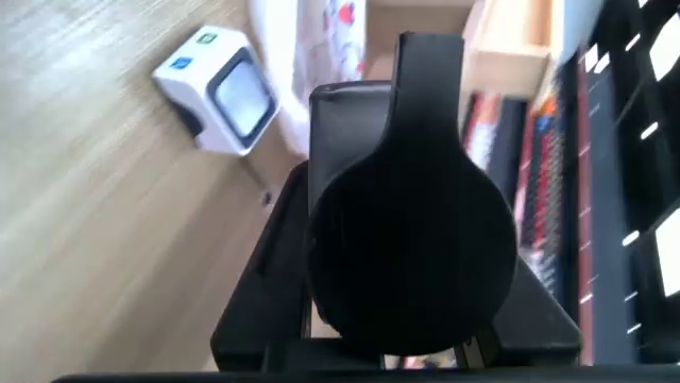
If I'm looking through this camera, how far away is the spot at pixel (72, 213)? About 300 mm
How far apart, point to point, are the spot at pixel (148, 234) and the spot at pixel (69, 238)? About 81 mm
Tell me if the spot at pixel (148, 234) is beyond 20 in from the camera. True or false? False
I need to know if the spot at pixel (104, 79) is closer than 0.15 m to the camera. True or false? False
